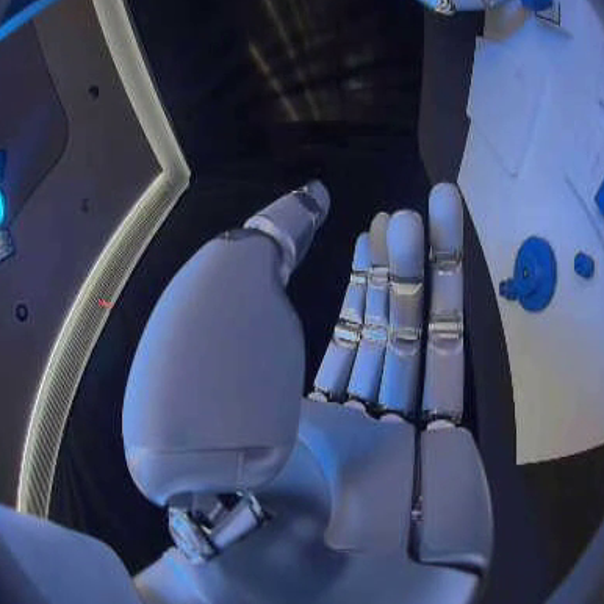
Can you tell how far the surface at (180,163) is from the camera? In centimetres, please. About 134.3 centimetres
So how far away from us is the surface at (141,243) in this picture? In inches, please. About 46.5 inches
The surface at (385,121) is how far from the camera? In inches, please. About 29.2 inches
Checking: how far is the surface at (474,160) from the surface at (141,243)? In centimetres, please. About 166.9 centimetres
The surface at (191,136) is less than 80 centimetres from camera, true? Nope
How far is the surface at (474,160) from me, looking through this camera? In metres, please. About 0.234 metres
